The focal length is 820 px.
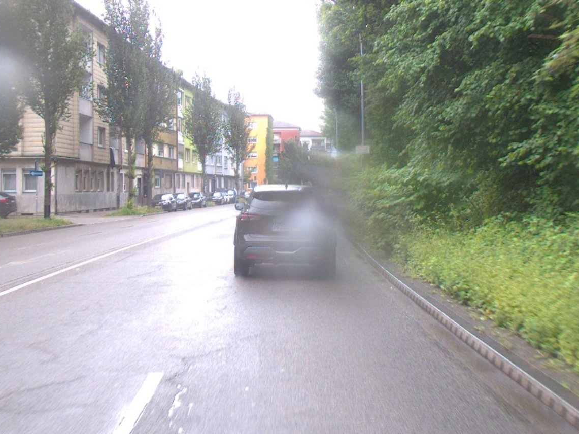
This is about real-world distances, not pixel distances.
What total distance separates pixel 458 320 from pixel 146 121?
169 ft

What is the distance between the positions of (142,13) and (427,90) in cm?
3958

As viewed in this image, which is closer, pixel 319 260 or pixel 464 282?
pixel 464 282

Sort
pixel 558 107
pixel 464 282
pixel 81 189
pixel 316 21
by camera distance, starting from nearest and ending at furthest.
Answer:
1. pixel 464 282
2. pixel 558 107
3. pixel 316 21
4. pixel 81 189

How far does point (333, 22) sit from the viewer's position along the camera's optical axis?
4154 centimetres

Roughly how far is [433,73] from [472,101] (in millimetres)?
1163

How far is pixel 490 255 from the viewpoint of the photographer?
37.6 ft

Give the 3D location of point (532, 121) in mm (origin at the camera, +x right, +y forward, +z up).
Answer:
(4296, 14419, 1611)

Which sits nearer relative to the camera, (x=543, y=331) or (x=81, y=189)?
(x=543, y=331)

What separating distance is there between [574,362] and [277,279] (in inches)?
303

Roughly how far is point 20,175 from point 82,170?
6.25 m

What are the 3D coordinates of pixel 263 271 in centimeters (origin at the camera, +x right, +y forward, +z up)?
(-42, 1357, -85)

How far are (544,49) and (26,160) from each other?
4114 cm

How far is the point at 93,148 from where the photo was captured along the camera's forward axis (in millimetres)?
57550

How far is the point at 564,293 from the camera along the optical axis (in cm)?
769

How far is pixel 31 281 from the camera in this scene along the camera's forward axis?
533 inches

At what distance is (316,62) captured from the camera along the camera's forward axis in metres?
46.9

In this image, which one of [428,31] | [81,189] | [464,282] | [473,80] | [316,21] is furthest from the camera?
[81,189]

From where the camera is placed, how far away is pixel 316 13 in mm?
46354

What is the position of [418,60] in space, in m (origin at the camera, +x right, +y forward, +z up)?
(2.42, 15.27, 2.81)

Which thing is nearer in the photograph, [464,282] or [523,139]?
[464,282]

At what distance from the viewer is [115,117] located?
2064 inches

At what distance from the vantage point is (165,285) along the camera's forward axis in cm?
1326
